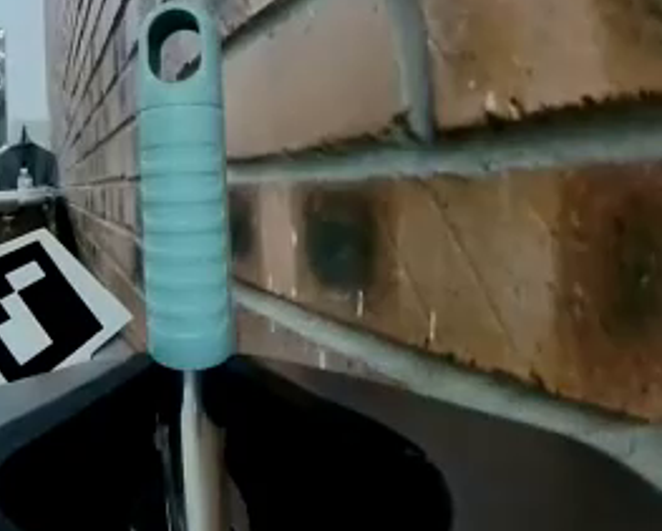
Tell me if the spot at (260, 235) is beyond 23 cm from the camera. (Y/N) N
Would you say the spot at (200, 476) or the spot at (252, 330) is farther from the camera? spot at (252, 330)
Find the distance between the ribbed teal grip at (187, 217) and the camera. Use centimeters. 9.4
Report the depth value at the spot at (325, 222). Use centimeters. 13.3
How much more remote from the camera is the spot at (270, 202) than the spot at (429, 278)? Use centimeters. 4.9
Report the point-to-point distance between the ribbed teal grip at (187, 217) and the spot at (504, 293). Use centimeters. 7.9
